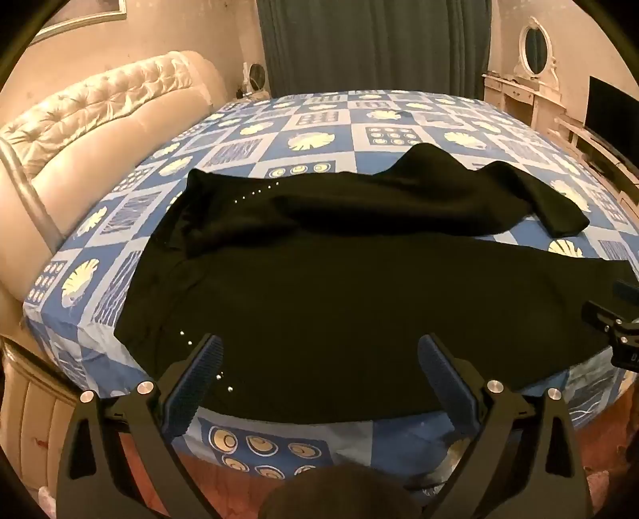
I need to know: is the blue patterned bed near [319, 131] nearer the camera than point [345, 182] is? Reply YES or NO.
NO.
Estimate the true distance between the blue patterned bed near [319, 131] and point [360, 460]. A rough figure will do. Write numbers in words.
Seven hundred thirty-five millimetres.
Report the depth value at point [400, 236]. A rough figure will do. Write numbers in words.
Two hundred eighty-five millimetres.
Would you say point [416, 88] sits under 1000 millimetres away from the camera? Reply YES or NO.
NO.
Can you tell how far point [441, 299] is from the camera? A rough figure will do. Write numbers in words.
Two hundred twenty-one millimetres.
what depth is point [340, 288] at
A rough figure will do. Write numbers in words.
Two hundred forty-three millimetres.
